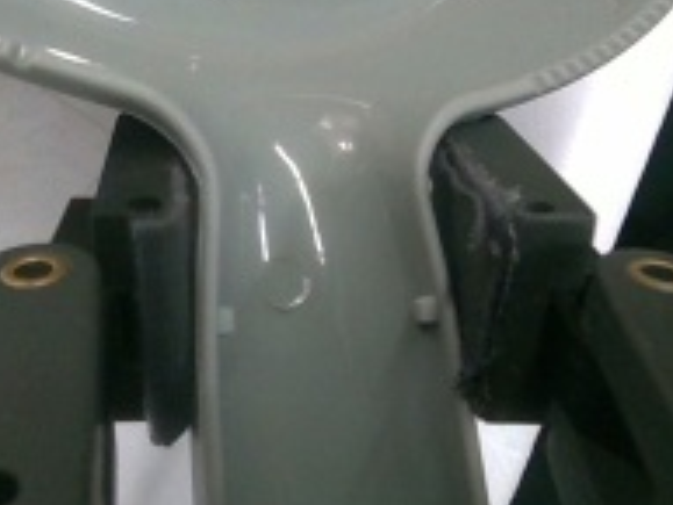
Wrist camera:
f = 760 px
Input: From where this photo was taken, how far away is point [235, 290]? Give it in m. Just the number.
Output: 0.087
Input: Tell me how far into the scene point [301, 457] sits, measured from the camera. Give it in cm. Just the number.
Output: 8.3
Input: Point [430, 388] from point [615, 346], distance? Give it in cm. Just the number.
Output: 2.1
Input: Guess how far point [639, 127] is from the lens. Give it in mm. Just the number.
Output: 202
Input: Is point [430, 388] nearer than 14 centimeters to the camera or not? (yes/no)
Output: yes
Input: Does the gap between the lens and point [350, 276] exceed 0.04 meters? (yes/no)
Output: yes
